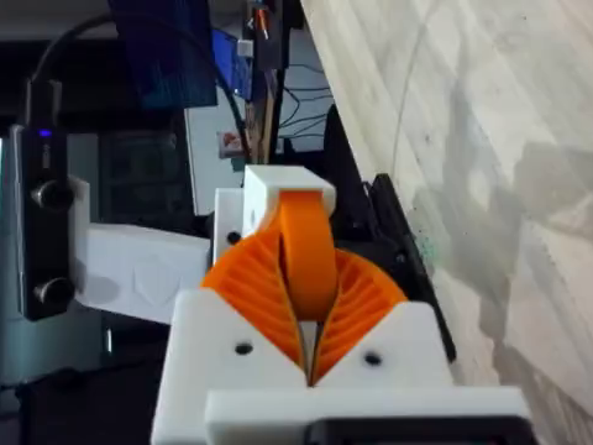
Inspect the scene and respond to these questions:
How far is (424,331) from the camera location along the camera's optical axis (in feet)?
0.393

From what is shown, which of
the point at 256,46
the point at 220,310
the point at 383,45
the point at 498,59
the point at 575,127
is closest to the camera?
the point at 220,310

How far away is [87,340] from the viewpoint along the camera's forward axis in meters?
1.956

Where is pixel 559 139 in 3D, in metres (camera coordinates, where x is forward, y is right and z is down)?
(0.242, 0.144, -0.046)

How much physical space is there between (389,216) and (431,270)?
7.3 cm

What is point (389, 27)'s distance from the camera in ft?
1.380

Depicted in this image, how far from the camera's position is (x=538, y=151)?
0.849ft

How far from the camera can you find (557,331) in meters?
0.261

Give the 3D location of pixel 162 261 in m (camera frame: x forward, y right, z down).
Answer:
(0.284, -0.083, 0.024)

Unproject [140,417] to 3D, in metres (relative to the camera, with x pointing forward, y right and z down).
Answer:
(1.027, -0.349, 0.436)

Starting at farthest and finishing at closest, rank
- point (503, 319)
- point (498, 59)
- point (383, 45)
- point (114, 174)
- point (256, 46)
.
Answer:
point (114, 174) → point (256, 46) → point (383, 45) → point (503, 319) → point (498, 59)

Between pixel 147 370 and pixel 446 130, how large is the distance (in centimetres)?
94.7

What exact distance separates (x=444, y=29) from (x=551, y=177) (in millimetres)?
150

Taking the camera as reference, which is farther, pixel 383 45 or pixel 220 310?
pixel 383 45

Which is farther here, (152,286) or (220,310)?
(152,286)

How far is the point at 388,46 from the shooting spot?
0.429 m

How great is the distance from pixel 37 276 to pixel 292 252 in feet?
0.663

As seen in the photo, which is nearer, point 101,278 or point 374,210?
point 101,278

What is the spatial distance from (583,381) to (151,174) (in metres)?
2.448

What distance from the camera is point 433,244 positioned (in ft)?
1.289

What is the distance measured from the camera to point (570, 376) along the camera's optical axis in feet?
0.840

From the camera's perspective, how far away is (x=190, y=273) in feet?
0.932

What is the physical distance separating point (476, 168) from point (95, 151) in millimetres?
2546
